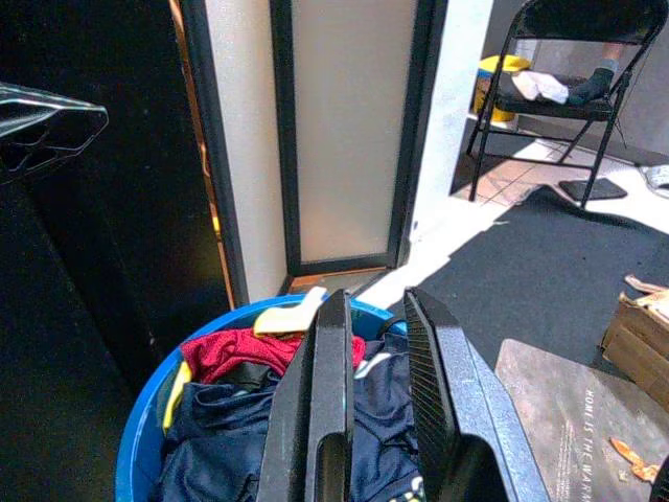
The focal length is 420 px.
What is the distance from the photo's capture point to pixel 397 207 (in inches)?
46.22

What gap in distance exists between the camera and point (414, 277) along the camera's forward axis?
1271 millimetres

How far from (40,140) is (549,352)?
3.794 ft

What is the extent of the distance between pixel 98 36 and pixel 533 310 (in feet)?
3.90

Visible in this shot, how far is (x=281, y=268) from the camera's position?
1.14 meters

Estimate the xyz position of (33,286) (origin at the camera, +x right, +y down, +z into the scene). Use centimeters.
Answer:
(-21.4, 2.8, 31.0)

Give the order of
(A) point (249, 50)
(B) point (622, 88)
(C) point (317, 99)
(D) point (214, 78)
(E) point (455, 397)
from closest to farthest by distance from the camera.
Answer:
(E) point (455, 397) < (D) point (214, 78) < (A) point (249, 50) < (C) point (317, 99) < (B) point (622, 88)

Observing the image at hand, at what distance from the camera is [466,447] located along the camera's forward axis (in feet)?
0.22

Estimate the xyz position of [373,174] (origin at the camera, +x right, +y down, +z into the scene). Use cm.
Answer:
(10.6, -18.5, 108.8)

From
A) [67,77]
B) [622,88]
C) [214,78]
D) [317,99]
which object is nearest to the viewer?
[67,77]

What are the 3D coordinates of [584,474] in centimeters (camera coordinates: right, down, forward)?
(48.8, 43.7, 82.6)

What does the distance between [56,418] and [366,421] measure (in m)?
0.27

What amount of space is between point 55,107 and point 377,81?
34.76 inches

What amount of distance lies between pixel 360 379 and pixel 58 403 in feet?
0.89

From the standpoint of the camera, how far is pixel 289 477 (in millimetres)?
65

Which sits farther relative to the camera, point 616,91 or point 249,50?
point 616,91

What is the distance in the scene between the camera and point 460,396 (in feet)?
0.24

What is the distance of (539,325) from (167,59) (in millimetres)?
1115

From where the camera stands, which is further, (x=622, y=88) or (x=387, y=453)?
(x=622, y=88)

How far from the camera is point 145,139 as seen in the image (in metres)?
0.34

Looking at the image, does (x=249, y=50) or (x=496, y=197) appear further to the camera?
(x=496, y=197)

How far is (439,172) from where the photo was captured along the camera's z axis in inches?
47.96

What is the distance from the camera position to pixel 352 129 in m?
0.99
